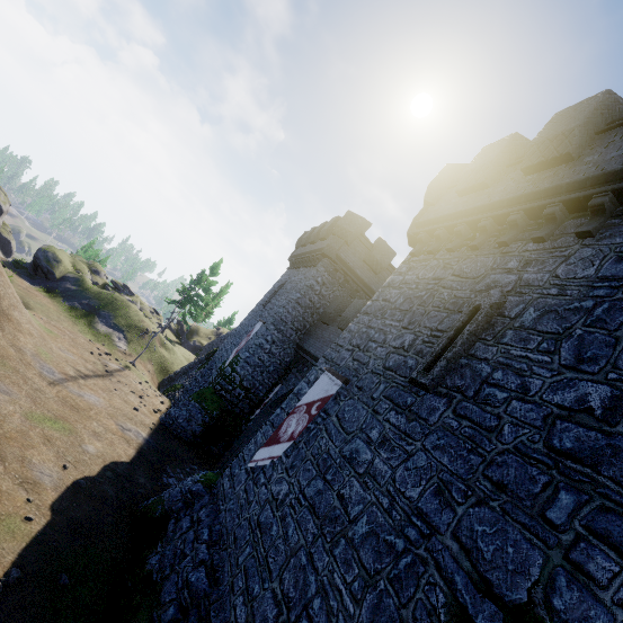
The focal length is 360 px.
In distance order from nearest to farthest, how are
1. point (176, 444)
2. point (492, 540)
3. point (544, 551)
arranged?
point (544, 551) → point (492, 540) → point (176, 444)

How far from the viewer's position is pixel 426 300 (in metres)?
10.1

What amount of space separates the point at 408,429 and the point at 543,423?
2.48 meters

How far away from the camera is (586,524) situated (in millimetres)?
4027

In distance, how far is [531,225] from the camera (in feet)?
29.3

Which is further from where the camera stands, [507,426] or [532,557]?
[507,426]

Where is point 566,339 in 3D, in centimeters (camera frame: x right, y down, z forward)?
(411, 47, 592)

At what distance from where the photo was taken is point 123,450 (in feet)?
48.7

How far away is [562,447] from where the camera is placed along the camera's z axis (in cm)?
476

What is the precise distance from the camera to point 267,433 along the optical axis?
11783 mm

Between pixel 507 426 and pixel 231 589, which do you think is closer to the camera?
pixel 507 426

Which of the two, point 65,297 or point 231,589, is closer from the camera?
point 231,589

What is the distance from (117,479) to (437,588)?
12.4 metres

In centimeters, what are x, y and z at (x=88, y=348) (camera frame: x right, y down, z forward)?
(-1498, 254, 2376)

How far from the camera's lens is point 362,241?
23382mm

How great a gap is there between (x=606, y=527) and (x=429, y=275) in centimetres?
791

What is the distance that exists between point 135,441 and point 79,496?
5375 millimetres

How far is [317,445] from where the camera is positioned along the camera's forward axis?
29.8 feet

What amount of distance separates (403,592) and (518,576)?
1618 millimetres

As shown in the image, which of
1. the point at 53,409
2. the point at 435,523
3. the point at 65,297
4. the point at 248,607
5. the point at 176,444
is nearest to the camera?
the point at 435,523

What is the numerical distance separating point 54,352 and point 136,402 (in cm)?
502

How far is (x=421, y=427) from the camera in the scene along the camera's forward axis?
6866 millimetres

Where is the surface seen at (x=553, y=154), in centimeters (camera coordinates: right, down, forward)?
(575, -370, 889)
